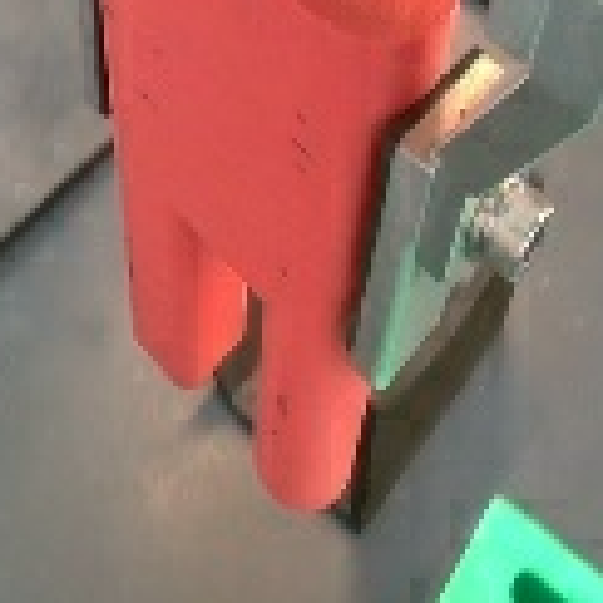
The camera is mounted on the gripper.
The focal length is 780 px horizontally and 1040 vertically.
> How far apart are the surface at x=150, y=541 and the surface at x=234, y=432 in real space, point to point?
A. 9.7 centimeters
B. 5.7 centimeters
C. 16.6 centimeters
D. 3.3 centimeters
B
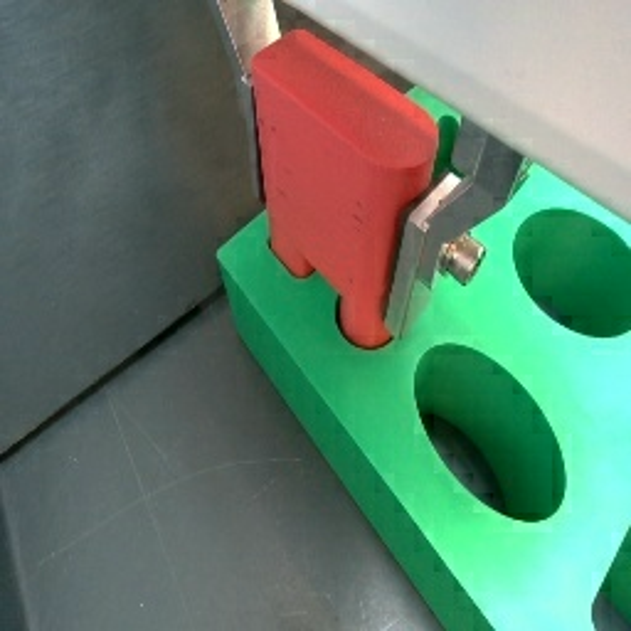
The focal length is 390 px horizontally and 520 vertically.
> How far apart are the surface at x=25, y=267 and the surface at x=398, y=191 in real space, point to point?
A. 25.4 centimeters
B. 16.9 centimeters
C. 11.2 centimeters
B
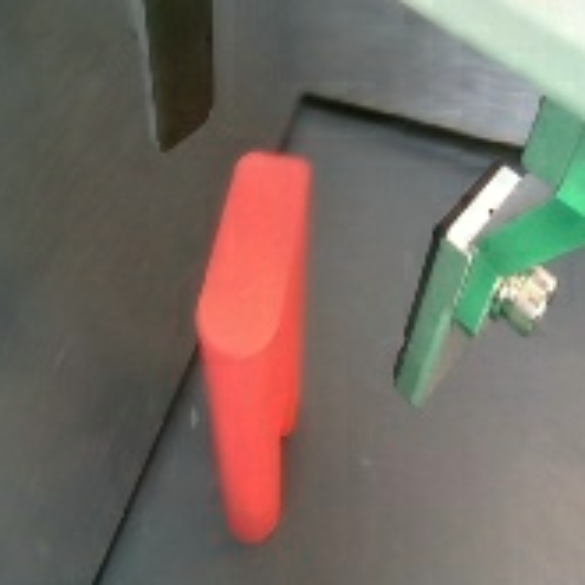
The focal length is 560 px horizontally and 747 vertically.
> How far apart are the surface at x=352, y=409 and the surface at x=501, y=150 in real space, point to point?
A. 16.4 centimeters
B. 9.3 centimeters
A
